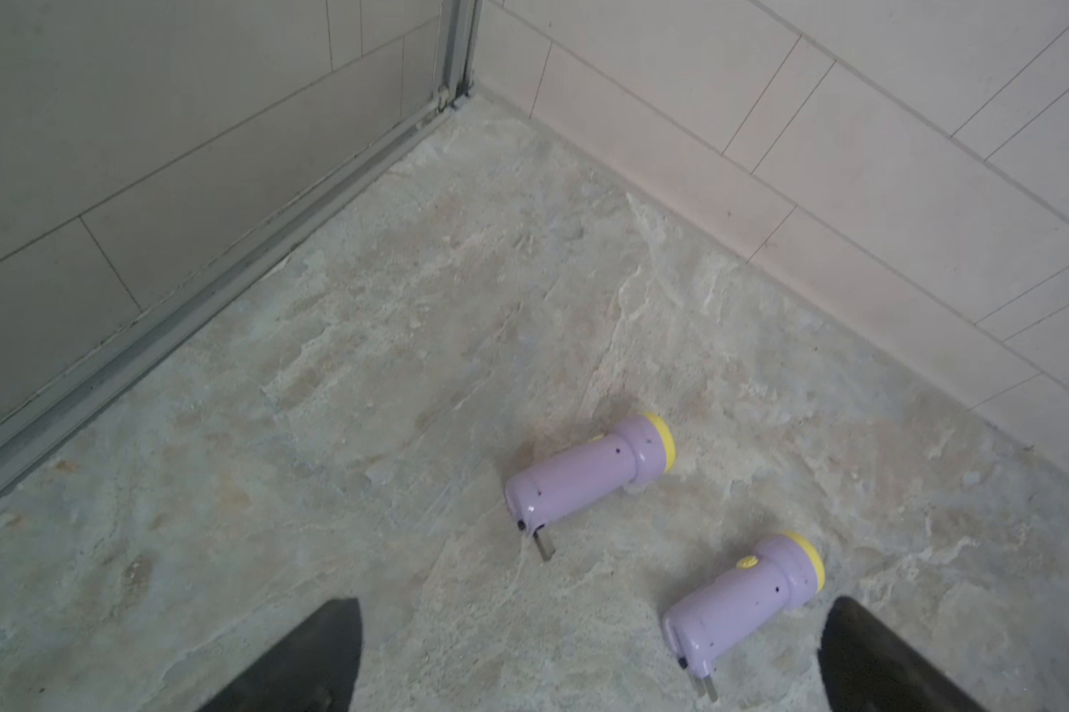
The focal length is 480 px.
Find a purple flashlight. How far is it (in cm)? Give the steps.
Pixel: (631, 455)
Edge pixels: (518, 527), (662, 420)
Size in pixels = sqrt((662 - 518)^2 + (527 - 420)^2) = 179 px
Physical size ≈ 12.0 cm
Depth = focal length * physical size / size in pixels = 480 * 12.0 / 179 = 32.2 cm
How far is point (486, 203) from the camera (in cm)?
45.7
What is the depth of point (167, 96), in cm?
26.5
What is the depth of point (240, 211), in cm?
35.5
